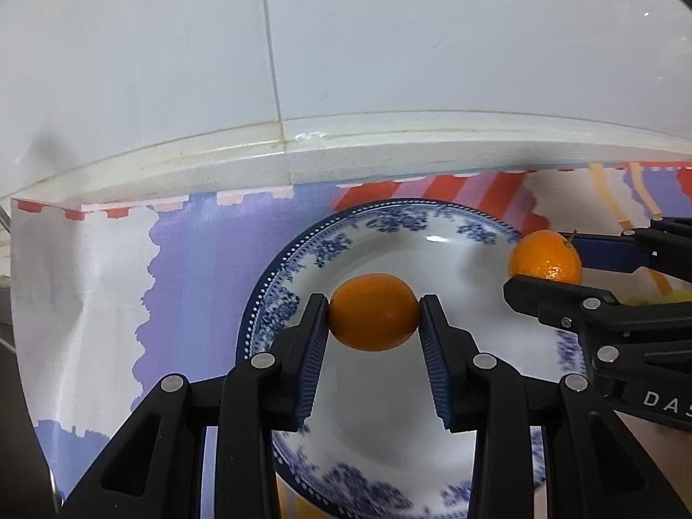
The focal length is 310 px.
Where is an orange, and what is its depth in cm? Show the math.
Pixel: (375, 309)
Endpoints: (373, 273), (373, 351)
Apparent size = 351 - 273 = 78 px
True size ≈ 3.0 cm
Depth = focal length · true size / apparent size = 310 · 3.0 / 78 = 11.9 cm
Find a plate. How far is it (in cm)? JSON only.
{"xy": [375, 457], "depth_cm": 13.1}
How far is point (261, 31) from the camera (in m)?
0.16
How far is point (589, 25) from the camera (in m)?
0.17
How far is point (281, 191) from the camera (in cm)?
23.4
